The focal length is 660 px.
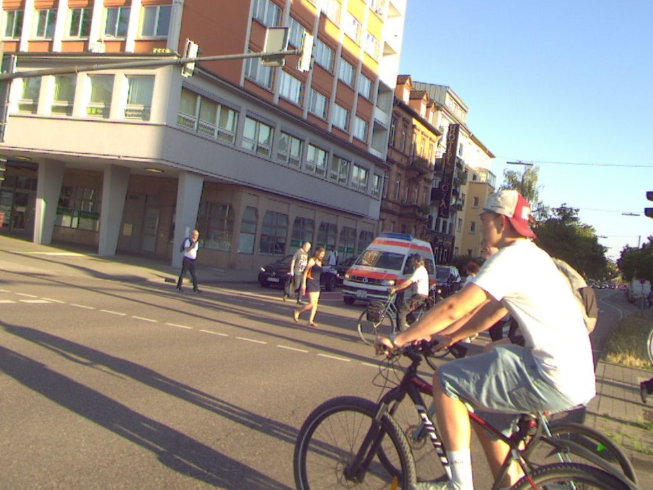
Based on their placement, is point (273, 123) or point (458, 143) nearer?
point (273, 123)

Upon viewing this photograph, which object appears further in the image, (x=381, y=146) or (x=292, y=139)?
(x=381, y=146)

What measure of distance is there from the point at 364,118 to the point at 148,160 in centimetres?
2222

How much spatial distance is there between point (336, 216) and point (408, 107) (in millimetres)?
13643

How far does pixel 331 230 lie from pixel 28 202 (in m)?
18.3

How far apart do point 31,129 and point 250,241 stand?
11.2 meters

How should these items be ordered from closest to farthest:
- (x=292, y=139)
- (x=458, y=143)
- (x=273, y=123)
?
(x=273, y=123) < (x=292, y=139) < (x=458, y=143)

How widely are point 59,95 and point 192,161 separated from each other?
6865mm

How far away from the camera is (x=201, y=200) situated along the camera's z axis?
33.2 m

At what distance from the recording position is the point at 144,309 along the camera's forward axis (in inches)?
497

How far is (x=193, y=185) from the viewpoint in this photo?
1122 inches

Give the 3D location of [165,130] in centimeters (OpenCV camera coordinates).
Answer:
(-637, -435, 2599)

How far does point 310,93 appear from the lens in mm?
37390

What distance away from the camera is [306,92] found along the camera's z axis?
1459 inches

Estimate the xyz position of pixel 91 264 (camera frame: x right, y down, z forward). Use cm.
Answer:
(-866, 67, 2425)

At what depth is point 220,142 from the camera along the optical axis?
1160 inches

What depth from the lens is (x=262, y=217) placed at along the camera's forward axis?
34.1 m

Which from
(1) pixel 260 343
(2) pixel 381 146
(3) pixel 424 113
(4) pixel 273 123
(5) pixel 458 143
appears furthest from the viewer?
(5) pixel 458 143

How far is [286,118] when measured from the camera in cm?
3445

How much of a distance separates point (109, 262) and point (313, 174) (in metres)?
14.8

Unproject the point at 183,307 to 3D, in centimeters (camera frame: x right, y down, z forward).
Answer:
(-302, 127, 1393)

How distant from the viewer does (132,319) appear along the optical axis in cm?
1085

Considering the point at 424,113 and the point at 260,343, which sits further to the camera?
the point at 424,113
